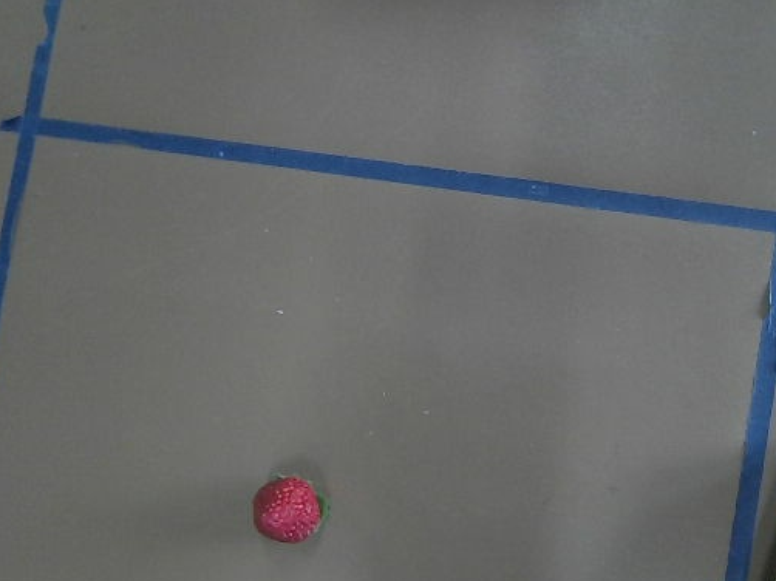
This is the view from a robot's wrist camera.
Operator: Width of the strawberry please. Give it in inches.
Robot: 1.2 inches
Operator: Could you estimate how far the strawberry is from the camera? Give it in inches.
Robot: 13.1 inches
